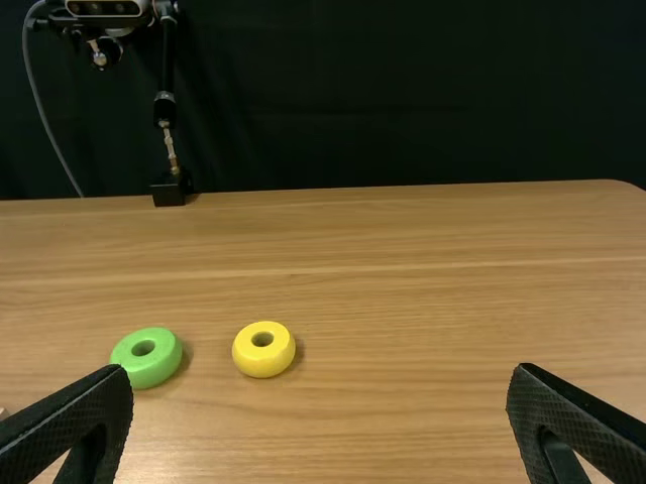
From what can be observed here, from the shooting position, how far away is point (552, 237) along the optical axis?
1.526ft

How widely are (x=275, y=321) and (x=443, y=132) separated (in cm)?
50.0

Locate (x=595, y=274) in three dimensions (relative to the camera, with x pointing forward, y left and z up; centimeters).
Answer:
(39.7, -28.5, -3.2)

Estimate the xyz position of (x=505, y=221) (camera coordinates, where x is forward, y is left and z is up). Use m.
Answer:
(0.506, -0.245, 0.029)

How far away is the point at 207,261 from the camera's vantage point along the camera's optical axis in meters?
0.45

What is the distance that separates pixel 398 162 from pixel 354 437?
555 millimetres

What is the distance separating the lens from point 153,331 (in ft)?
1.05

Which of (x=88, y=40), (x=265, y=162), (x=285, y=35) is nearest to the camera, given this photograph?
(x=88, y=40)

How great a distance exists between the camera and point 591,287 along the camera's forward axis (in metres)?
0.38

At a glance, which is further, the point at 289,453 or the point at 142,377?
the point at 142,377

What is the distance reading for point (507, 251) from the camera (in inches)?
17.41

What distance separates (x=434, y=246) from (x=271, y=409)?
0.899 feet

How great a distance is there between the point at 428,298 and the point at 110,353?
288 millimetres

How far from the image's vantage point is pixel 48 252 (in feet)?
1.58

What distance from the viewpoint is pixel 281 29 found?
0.62 meters

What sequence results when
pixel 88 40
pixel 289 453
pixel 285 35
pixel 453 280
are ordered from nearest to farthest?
pixel 289 453 < pixel 453 280 < pixel 88 40 < pixel 285 35

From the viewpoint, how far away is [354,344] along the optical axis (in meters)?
0.33

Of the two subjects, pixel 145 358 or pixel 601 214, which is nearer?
pixel 145 358

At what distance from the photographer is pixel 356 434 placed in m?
0.26

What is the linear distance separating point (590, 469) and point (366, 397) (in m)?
0.14

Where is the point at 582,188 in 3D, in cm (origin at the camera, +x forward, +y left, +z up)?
(58.8, -40.4, 8.5)

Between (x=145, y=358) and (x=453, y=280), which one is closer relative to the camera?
(x=145, y=358)

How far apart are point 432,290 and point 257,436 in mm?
215
